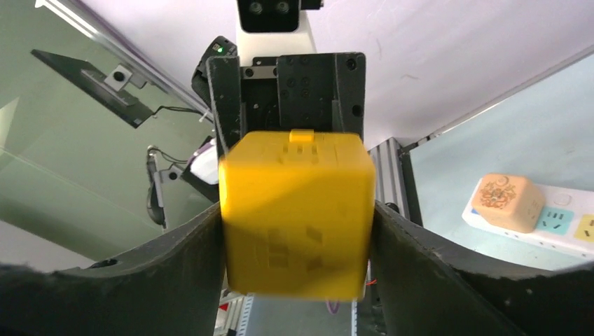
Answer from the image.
- Range to point (185, 42)? Tell me briefly.
- Looking through the camera, point (185, 42) is about 66.7 centimetres away.
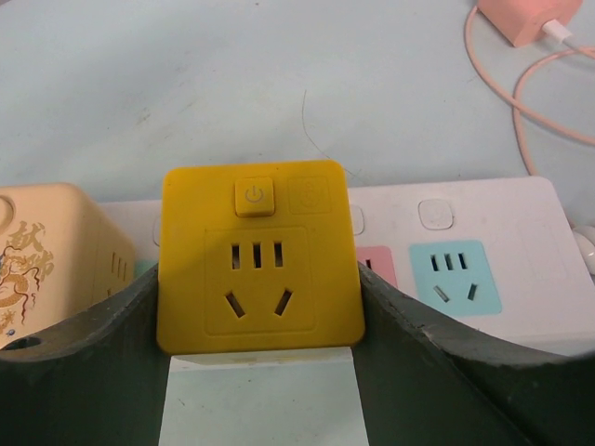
- Range to point (529, 106)? Tell me briefly.
- Looking through the camera, point (529, 106) is about 26.2 centimetres away.
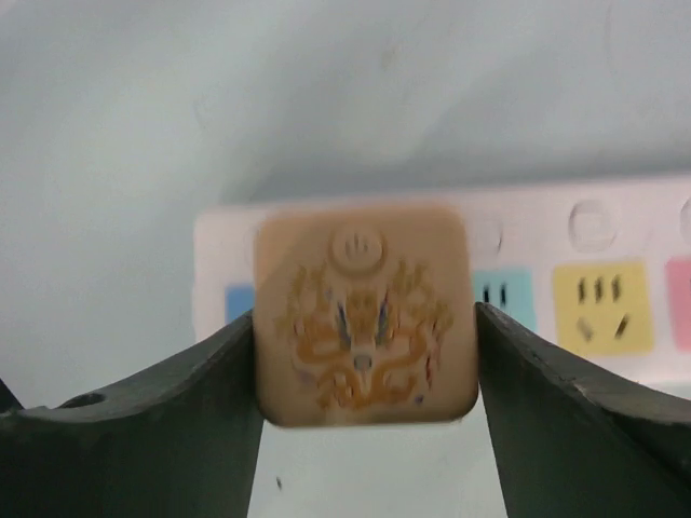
- Range to point (4, 148)? Tell me briefly.
- Looking through the camera, point (4, 148) is about 24.5 centimetres away.
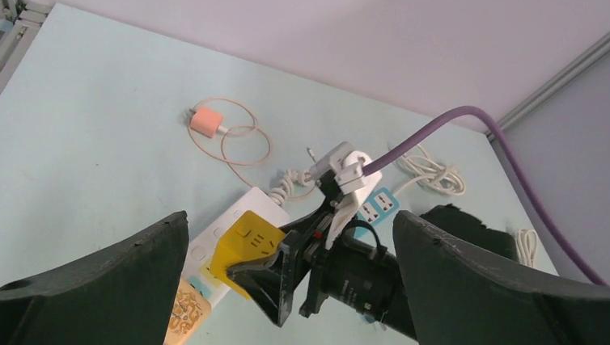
- Range to point (161, 96)? Tell me briefly.
- Looking through the camera, point (161, 96) is about 59.7 centimetres away.
